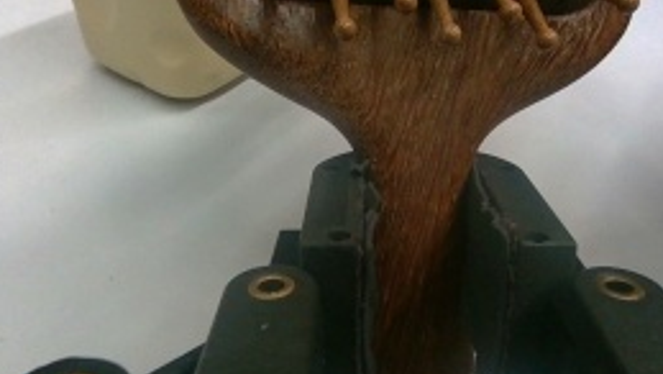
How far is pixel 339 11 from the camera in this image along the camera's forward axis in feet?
0.256

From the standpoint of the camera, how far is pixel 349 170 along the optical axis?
9.2 centimetres

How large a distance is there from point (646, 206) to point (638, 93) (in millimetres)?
103

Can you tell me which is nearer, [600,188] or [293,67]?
[293,67]

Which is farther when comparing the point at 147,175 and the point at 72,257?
the point at 147,175

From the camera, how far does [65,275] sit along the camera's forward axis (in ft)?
0.680

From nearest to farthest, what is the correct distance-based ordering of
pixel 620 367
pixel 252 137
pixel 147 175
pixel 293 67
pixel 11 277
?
pixel 620 367
pixel 293 67
pixel 11 277
pixel 147 175
pixel 252 137

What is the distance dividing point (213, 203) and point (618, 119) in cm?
22.5

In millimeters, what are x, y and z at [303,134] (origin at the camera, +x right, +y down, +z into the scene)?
(-13, -26, 275)

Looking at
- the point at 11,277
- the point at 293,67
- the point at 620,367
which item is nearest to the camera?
the point at 620,367

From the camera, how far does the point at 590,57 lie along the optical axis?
0.085m

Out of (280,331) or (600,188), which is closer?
(280,331)

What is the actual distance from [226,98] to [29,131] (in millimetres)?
92

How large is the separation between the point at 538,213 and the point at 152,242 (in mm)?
174

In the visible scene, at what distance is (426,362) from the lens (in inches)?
3.35

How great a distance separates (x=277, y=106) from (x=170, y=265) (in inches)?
4.35

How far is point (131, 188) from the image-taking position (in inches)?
9.51

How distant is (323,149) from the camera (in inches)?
10.53

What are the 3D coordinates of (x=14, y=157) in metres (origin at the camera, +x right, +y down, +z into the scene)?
(-0.139, -0.013, 0.250)

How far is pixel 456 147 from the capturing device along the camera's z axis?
8.6cm

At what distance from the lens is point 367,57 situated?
0.273 ft

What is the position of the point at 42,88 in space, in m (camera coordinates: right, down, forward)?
(-0.146, -0.050, 0.288)

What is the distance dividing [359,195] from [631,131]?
10.51 inches
